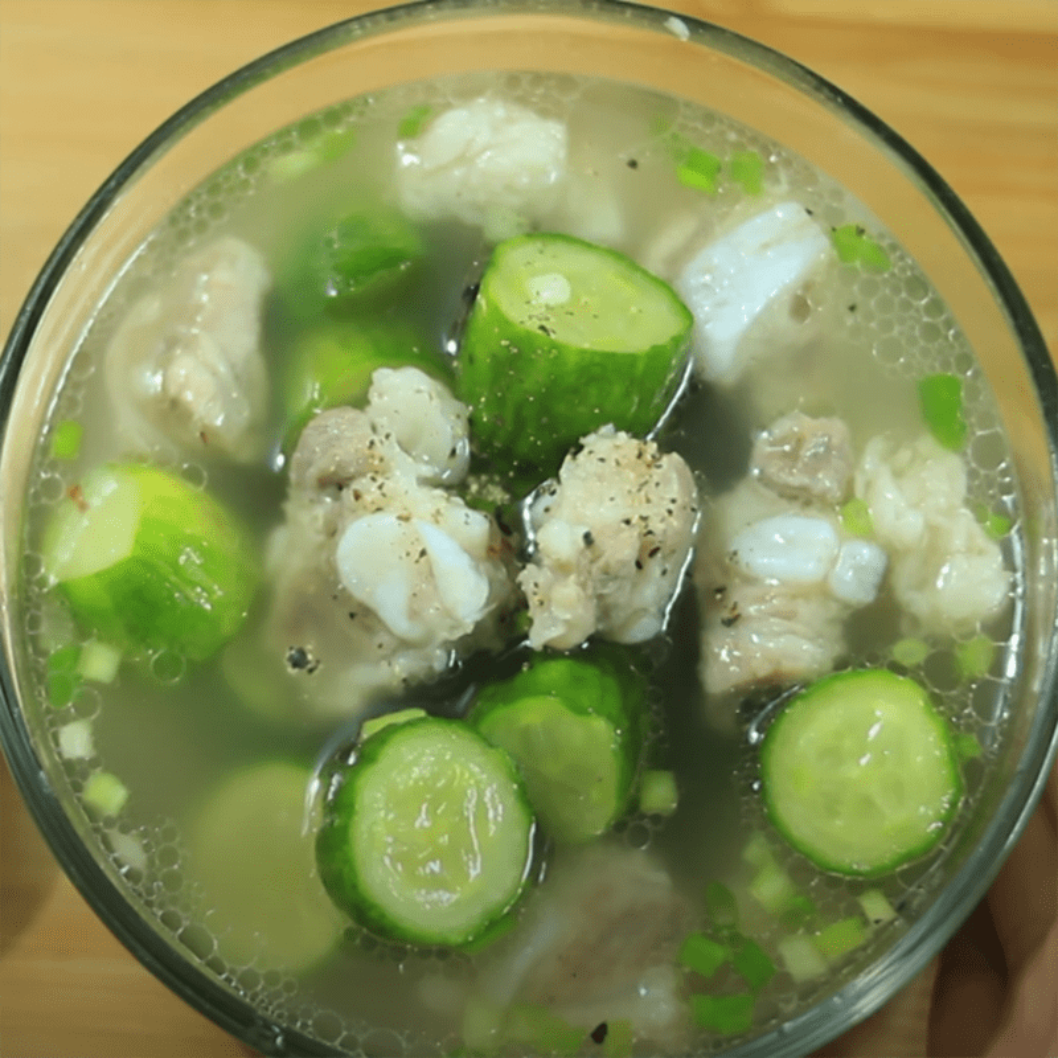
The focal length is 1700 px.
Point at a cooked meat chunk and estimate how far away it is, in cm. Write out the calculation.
Location: (380, 560)
Endpoints: (361, 713), (388, 372)
Apparent size = sqrt((388 - 361)^2 + (713 - 372)^2) = 342 px
Real size: about 5.8 cm
Distance from the camera = focal length * real size / apparent size = 1700 * 5.8 / 342 = 28.8 cm
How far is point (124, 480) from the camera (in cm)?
28.8
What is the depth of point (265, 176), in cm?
32.2
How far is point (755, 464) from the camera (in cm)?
30.2
